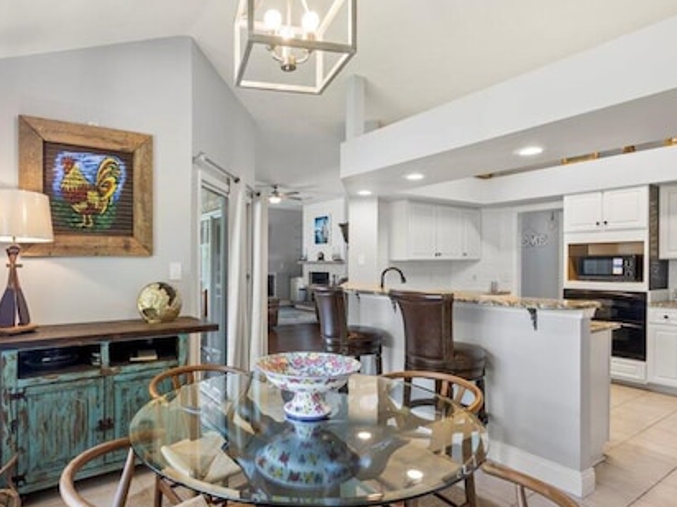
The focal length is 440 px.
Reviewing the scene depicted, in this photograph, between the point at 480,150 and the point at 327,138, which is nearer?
the point at 480,150

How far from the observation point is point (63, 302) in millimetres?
2584

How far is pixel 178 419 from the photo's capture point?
1663 mm

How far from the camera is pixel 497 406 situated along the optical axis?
305cm

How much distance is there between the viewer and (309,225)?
1011 cm

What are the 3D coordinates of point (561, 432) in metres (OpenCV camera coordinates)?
(1.28, 1.07, 2.73)

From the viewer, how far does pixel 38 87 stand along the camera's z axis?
8.37 feet

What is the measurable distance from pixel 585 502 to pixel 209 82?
12.6 ft

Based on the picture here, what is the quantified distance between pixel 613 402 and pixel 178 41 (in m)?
4.93

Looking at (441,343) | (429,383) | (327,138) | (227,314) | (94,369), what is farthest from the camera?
(327,138)

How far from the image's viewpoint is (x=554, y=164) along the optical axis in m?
6.16

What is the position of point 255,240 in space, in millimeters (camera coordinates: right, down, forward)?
(-1012, -139, 5104)

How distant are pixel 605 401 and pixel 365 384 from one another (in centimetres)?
179

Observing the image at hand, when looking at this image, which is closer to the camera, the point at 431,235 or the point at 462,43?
the point at 462,43

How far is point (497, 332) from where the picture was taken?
3.11 metres

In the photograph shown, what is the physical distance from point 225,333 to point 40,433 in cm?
239

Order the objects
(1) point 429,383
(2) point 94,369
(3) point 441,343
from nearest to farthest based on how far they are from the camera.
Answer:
1. (2) point 94,369
2. (3) point 441,343
3. (1) point 429,383

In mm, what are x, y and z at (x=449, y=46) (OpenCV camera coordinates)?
(759, -1473, 3397)

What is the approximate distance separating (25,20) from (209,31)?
4.01 ft

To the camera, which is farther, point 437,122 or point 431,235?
point 431,235

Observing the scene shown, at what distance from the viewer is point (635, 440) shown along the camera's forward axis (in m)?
3.49

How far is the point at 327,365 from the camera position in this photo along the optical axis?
184cm

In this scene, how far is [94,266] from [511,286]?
18.3ft
